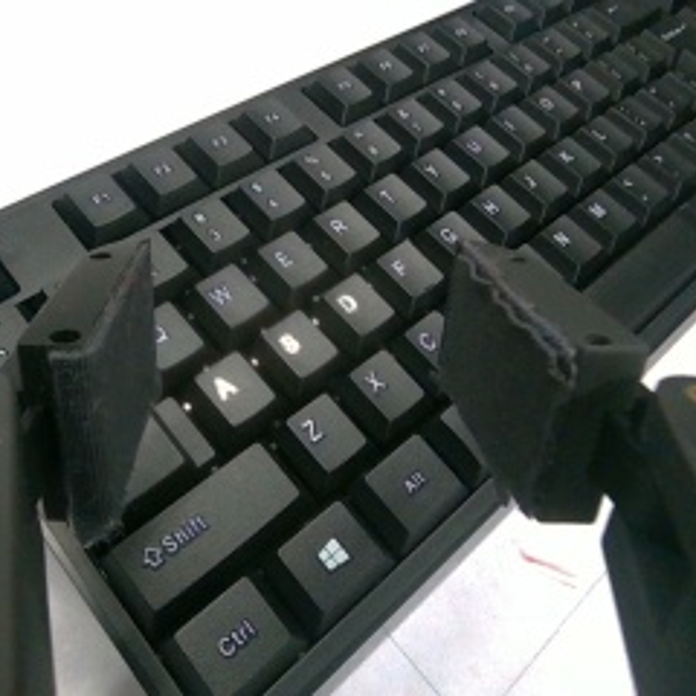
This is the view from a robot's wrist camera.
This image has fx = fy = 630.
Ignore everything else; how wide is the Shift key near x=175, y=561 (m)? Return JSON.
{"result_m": 0.018}
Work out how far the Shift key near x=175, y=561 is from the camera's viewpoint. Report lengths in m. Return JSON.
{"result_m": 0.116}
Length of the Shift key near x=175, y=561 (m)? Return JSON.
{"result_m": 0.038}
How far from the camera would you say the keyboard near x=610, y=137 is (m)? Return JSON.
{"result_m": 0.196}
